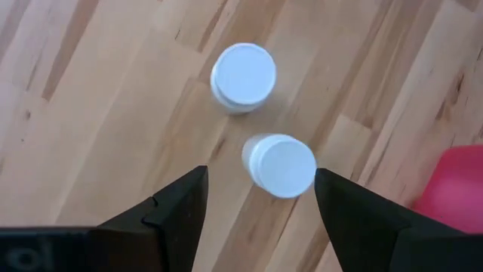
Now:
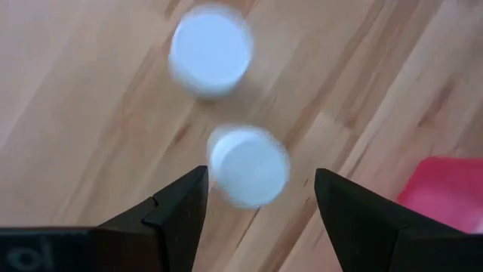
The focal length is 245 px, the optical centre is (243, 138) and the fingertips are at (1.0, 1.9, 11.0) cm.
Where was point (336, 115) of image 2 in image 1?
[355, 116]
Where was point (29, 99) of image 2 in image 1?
[98, 127]
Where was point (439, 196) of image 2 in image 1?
[465, 182]
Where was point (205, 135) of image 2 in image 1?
[240, 145]
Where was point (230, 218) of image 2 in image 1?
[269, 216]
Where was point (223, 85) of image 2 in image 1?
[253, 102]
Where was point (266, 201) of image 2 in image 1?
[297, 198]
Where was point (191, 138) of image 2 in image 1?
[228, 149]
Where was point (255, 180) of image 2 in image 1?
[288, 179]
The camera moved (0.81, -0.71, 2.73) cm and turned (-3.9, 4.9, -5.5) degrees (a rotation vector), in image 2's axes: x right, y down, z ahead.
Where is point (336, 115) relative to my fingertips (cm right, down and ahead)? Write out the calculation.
Same point in image 1: (355, 116)
Lens distortion: small
Without the rotation = (355, 116) rotated by (3.9, -4.9, 5.5) degrees = (334, 110)
Parallax in y = 110 - 115 = -5 px, too small to triangulate
Estimated depth ~ 20.2 cm
Right of the camera = (x - centre x) * depth / focal length = (336 - 243) * 20.2 / 245 = 7.7 cm
Down from the camera = (y - centre y) * depth / focal length = (115 - 138) * 20.2 / 245 = -1.9 cm
Offset = (right, down, depth) - fingertips = (7.7, -1.9, 20.2) - (1.0, 1.9, 11.0) = (6.7, -3.8, 9.2) cm
Would the fingertips close on that exact spot? no
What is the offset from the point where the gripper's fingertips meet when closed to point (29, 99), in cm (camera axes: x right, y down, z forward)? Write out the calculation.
Same point in image 1: (98, 127)
Lens distortion: small
Without the rotation = (98, 127) rotated by (3.9, -4.9, 5.5) degrees = (70, 93)
Parallax in x = 70 - 29 = 41 px
Pixels from centre = 70 - 243 = -173 px
Depth = (focal length * move right - pixels from centre * move ahead) / parallax = (245 * 0.81 - (-173) * 2.73) / 41 = (198.45 - (-472.29)) / 41 = 670.74 / 41 = 16.4 cm
Right of the camera ~ -14.5 cm
Down from the camera ~ -2.6 cm
Offset = (right, down, depth) - fingertips = (-14.5, -2.6, 16.4) - (1.0, 1.9, 11.0) = (-15.5, -4.5, 5.4) cm
Would the fingertips close on that exact spot? no
